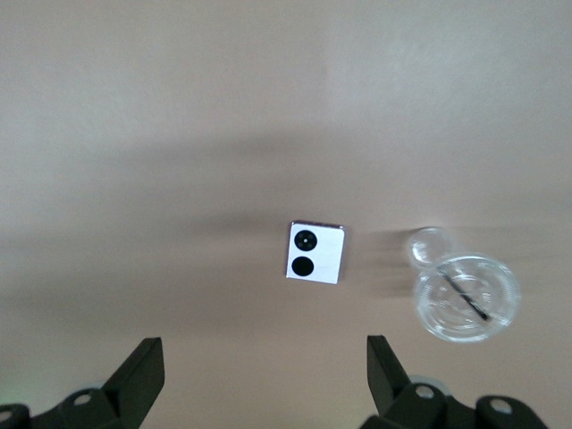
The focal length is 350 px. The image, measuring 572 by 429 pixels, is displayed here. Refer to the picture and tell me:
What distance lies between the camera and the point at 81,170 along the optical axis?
1.650 ft

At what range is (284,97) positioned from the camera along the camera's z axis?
0.44 m

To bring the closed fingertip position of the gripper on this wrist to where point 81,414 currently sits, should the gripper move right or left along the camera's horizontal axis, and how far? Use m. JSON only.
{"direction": "left", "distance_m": 0.047}

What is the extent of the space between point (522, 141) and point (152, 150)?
1.573 feet

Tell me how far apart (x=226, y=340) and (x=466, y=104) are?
484 millimetres

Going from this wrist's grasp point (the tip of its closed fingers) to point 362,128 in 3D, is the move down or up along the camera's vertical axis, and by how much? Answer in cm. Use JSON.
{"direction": "up", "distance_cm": 17.1}

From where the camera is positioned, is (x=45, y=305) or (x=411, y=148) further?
(x=45, y=305)

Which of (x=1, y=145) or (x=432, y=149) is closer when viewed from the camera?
(x=432, y=149)

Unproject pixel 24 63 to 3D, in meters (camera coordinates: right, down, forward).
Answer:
(-0.358, -0.208, 0.466)

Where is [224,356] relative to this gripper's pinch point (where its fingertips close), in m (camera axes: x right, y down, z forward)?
(-0.094, 0.172, 0.406)

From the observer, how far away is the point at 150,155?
48.4 cm

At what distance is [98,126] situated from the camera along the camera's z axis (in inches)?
18.92

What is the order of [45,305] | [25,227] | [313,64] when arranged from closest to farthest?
[313,64], [25,227], [45,305]

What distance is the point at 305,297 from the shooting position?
0.52 m

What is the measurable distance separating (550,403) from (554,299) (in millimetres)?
177

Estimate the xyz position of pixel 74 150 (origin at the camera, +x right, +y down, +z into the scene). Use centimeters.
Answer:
(-30.8, -9.4, 49.5)

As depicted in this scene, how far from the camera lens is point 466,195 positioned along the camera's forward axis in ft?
1.46

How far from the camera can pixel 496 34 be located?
389 mm

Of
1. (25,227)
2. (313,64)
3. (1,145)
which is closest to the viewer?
(313,64)

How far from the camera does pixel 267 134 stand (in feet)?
1.49

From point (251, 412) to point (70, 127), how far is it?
54.1cm

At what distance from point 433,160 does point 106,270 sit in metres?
0.51

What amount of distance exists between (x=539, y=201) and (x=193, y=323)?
524 millimetres

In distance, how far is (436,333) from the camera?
13.87 inches

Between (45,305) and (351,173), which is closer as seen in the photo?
(351,173)

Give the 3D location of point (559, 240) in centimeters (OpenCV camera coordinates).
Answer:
(35.4, 3.3, 44.7)

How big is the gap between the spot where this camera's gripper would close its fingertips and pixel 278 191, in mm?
326
